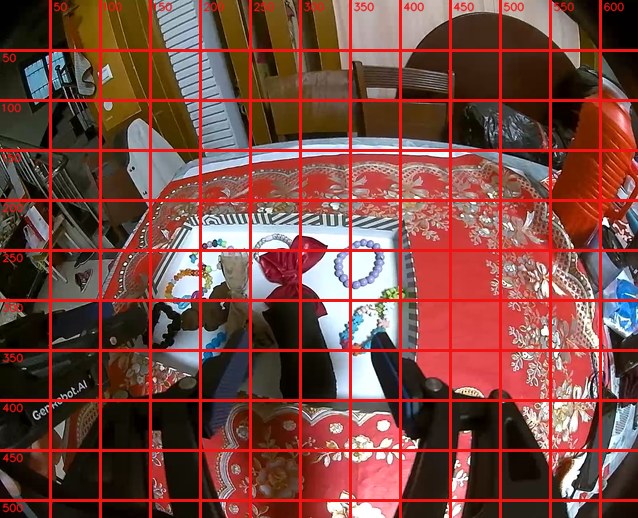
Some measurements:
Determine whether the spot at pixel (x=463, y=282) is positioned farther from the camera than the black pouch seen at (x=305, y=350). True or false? true
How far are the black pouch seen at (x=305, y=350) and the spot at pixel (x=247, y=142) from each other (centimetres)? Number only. 124.9
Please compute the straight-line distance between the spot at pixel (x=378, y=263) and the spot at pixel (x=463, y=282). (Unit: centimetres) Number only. 11.8
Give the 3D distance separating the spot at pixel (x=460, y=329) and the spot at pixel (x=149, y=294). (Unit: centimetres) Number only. 40.0
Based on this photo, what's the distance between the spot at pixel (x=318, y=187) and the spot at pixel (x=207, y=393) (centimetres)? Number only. 39.9
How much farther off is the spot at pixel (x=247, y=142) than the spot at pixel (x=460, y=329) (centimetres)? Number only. 91.2
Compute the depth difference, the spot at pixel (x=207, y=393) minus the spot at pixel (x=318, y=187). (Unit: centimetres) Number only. -34.3
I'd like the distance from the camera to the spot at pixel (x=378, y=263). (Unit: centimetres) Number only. 29.4
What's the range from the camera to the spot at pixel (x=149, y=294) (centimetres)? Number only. 28.8
